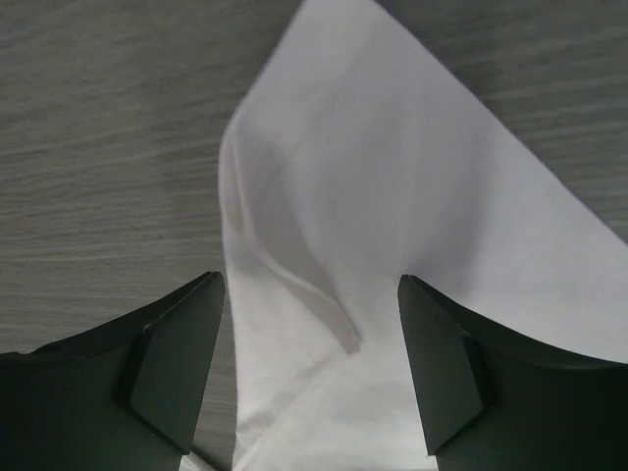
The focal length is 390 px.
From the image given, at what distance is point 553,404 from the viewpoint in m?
0.054

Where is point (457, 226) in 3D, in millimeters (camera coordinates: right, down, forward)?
(53, -3, 142)

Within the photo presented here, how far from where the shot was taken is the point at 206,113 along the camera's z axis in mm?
159

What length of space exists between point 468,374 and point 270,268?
0.356 ft

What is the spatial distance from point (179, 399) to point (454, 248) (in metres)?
0.107

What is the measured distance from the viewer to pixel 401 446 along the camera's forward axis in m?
0.185

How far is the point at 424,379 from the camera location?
0.374 ft

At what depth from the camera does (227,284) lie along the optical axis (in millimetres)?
186

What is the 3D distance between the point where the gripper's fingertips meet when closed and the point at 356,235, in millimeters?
27

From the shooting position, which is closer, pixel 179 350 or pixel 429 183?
pixel 179 350

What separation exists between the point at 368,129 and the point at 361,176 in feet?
0.058

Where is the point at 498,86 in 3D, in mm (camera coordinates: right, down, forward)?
(60, -48, 124)

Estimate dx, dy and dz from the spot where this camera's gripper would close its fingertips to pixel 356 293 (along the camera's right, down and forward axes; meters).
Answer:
(0.020, 0.007, 0.016)

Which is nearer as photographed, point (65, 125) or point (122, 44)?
point (122, 44)

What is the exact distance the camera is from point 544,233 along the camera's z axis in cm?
13.4

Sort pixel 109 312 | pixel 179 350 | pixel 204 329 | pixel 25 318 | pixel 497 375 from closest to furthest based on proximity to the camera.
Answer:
pixel 497 375 < pixel 179 350 < pixel 204 329 < pixel 109 312 < pixel 25 318

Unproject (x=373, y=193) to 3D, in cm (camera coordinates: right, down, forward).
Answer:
(2.2, -1.6, 14.8)

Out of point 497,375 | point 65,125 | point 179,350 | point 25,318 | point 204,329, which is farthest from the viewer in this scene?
point 25,318

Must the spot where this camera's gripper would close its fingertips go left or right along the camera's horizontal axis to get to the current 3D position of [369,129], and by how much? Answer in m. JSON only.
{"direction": "right", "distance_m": 0.023}

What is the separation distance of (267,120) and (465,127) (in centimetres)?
7.4

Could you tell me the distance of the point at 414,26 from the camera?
12.6 centimetres

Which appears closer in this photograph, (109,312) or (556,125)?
(556,125)

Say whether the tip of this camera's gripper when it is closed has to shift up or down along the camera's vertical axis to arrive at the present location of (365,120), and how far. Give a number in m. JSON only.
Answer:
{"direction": "up", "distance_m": 0.060}

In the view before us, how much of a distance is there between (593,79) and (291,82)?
0.098 meters

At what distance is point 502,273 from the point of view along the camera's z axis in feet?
0.469

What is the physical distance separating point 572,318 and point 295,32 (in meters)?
0.146

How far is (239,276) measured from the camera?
0.182m
